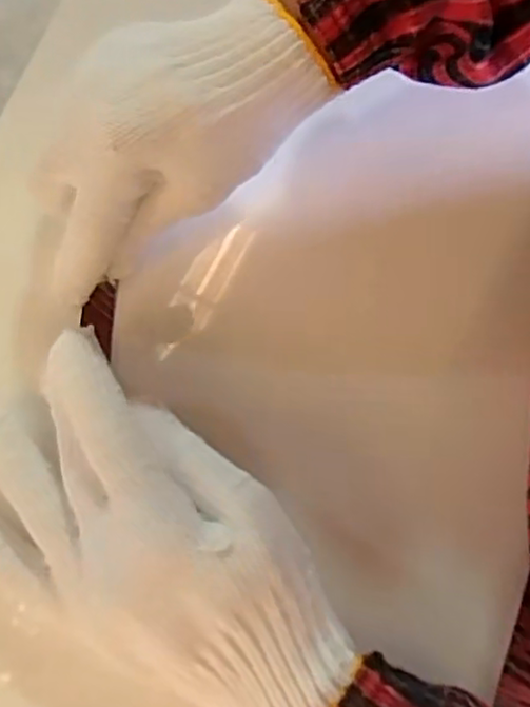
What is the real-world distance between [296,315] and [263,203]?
2.17 inches

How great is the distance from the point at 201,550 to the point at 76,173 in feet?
0.493

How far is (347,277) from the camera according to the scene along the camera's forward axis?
349 millimetres

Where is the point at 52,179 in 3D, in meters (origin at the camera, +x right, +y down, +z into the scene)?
(-0.088, -0.073, 0.279)

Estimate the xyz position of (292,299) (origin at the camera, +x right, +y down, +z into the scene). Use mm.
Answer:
(11, -28, 343)

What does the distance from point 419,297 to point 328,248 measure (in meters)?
0.049

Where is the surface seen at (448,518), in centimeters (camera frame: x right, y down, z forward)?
(7.7, 6.8, 34.0)

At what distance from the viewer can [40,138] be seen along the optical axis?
0.286 meters

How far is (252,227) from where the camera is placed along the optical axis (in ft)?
1.102

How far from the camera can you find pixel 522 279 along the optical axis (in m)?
0.357

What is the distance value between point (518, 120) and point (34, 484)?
0.293m

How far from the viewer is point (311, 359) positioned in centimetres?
34.4

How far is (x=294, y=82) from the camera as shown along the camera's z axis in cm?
26.8

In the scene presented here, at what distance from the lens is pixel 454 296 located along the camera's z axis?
354mm

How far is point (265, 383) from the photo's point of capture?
33.9 cm

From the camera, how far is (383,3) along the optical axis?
0.259 metres

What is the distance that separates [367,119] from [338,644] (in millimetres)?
237

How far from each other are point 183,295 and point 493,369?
145 mm
